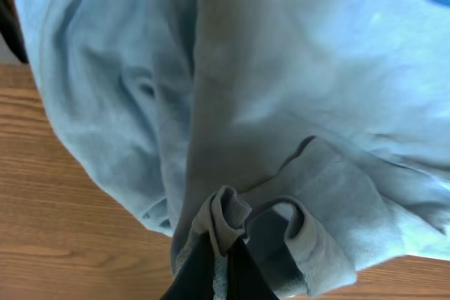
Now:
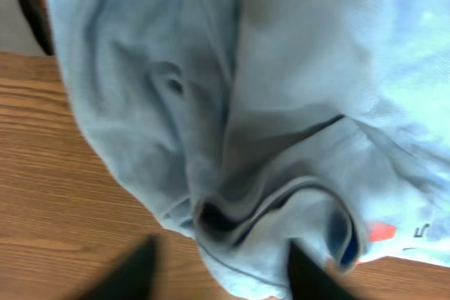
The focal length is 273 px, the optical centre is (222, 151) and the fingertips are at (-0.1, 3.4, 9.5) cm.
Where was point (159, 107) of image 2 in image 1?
[134, 110]
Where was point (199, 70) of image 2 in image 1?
[168, 74]
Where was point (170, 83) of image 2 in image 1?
[143, 87]
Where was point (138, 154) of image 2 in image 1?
[116, 157]
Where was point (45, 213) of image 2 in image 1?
[31, 219]
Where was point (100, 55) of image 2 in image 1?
[72, 62]
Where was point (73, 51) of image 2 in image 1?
[44, 58]
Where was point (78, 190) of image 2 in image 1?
[62, 195]
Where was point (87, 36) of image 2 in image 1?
[57, 43]
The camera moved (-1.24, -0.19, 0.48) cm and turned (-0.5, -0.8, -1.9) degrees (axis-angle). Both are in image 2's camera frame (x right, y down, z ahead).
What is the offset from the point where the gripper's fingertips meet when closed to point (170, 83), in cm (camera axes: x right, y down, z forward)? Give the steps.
Same point in image 1: (143, 87)
Lens distortion: small
Without the rotation = (143, 87) rotated by (0.5, 0.8, 1.9) degrees = (149, 82)
Parallax in x = 149 − 170 = -21 px
Pixels from centre = 149 − 222 = -73 px
Depth = (focal length × move right − pixels from centre × move ahead) / parallax = (273 × (-1.24) − (-73) × 0.48) / (-21) = (-338.52 − (-35.04)) / (-21) = -303.48 / (-21) = 14.5 cm
Right of the camera = (x − centre x) × depth / focal length = (170 − 222) × 14.5 / 273 = -2.8 cm
Down from the camera = (y − centre y) × depth / focal length = (83 − 151) × 14.5 / 273 = -3.6 cm
Offset = (right, down, depth) − fingertips = (-2.8, -3.6, 14.5) − (-0.1, 3.4, 9.5) = (-2.7, -7.0, 5.0) cm
Is that point where the fingertips would close? no
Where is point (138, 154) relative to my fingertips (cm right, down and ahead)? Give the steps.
Same point in image 1: (116, 157)
Lens distortion: small
Without the rotation = (116, 157) rotated by (0.5, 0.8, 1.9) degrees = (120, 151)
Parallax in x = 120 − 138 = -18 px
Pixels from centre = 120 − 222 = -102 px
Depth = (focal length × move right − pixels from centre × move ahead) / parallax = (273 × (-1.24) − (-102) × 0.48) / (-18) = (-338.52 − (-48.96)) / (-18) = -289.56 / (-18) = 16.1 cm
Right of the camera = (x − centre x) × depth / focal length = (138 − 222) × 16.1 / 273 = -5.0 cm
Down from the camera = (y − centre y) × depth / focal length = (154 − 151) × 16.1 / 273 = 0.2 cm
Offset = (right, down, depth) − fingertips = (-5.0, 0.2, 16.1) − (-0.1, 3.4, 9.5) = (-4.9, -3.2, 6.6) cm
Is that point where the fingertips would close? no
